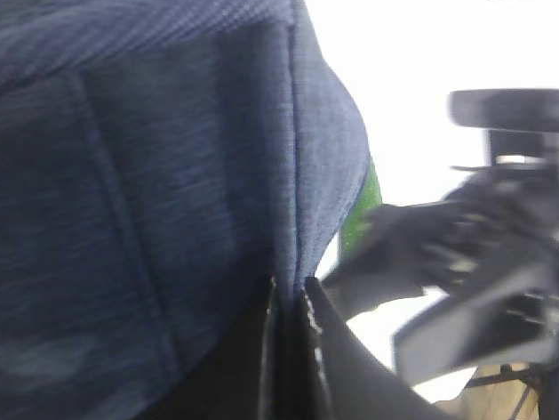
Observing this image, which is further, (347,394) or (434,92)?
(434,92)

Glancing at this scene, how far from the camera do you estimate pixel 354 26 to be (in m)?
0.424

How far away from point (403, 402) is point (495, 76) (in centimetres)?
68.3

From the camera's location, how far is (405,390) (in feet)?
0.228

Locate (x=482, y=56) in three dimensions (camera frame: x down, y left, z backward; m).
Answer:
(-0.215, -0.283, -0.609)

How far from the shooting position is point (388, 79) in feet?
1.512

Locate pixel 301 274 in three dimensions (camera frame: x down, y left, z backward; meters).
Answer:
(0.017, -0.006, -0.113)

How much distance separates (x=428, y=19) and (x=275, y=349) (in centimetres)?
52.4

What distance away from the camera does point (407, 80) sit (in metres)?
0.484

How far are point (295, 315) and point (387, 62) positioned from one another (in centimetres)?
41.3

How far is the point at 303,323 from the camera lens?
0.310 ft

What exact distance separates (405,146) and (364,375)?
0.439 meters

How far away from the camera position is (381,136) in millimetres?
453

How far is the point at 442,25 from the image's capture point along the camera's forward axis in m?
0.536

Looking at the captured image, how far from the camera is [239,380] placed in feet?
0.236

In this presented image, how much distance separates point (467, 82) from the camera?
22.83 inches

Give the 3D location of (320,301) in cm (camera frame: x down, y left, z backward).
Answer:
(2.1, -0.9, -10.1)

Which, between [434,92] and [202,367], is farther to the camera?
[434,92]

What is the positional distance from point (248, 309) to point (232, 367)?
0.87 inches

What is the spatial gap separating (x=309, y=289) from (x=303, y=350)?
0.71 inches
